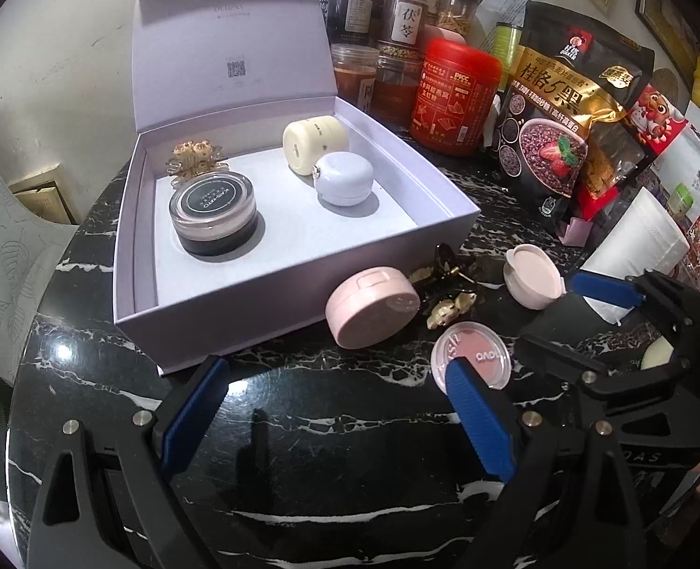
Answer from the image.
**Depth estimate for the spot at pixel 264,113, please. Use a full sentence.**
The distance from the camera to the spot at pixel 264,113 is 0.254 metres.

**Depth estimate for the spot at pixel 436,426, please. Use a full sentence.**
The distance from the camera to the spot at pixel 436,426 is 0.147 metres.

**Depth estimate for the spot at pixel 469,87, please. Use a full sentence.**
The distance from the camera to the spot at pixel 469,87 is 0.258 metres.

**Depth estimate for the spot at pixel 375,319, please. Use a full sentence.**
The distance from the camera to the spot at pixel 375,319 is 0.145 metres.

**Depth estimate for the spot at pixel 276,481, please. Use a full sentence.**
The distance from the camera to the spot at pixel 276,481 is 0.118 metres.

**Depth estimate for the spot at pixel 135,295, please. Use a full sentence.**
The distance from the camera to the spot at pixel 135,295 is 0.127 metres.

